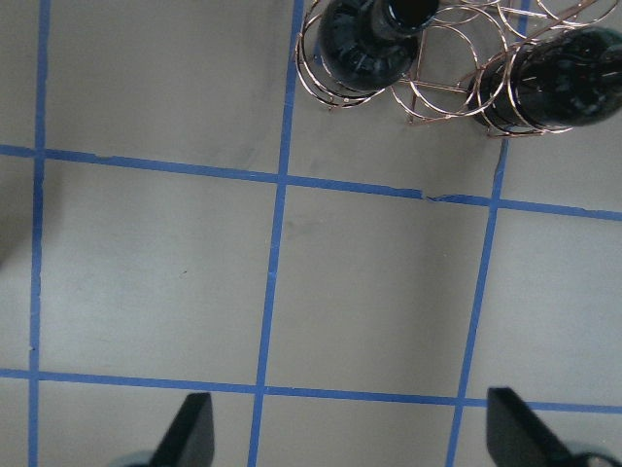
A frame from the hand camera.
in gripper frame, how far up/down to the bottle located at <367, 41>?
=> 16.5 centimeters up
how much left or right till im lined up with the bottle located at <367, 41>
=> 2.1 centimeters to the right
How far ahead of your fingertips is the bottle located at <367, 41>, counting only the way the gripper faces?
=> Around 12.9 centimeters
